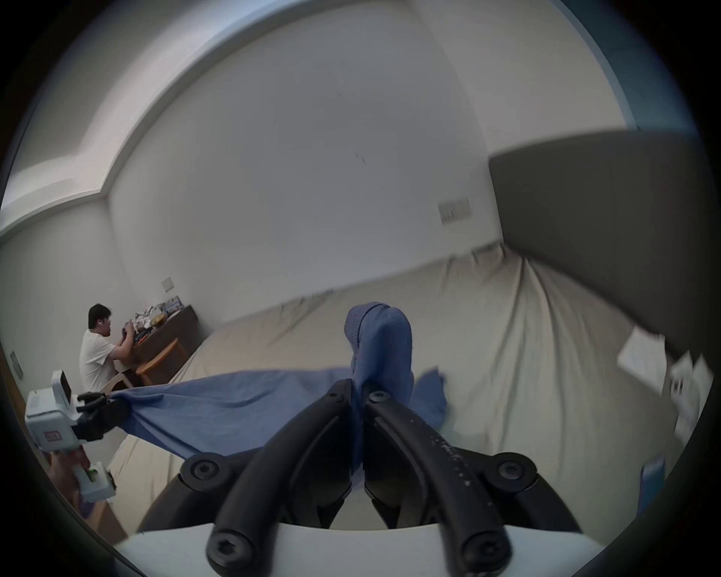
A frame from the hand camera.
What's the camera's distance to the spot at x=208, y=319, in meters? Roughly 1.433 m.
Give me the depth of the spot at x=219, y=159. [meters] Roughly 0.951 m.
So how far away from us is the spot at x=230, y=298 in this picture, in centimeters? Roughly 132.8 cm.
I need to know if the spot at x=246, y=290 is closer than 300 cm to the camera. Yep.
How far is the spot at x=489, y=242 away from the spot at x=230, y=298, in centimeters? Roughly 169.8 cm.
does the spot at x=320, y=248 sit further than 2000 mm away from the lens Nope.
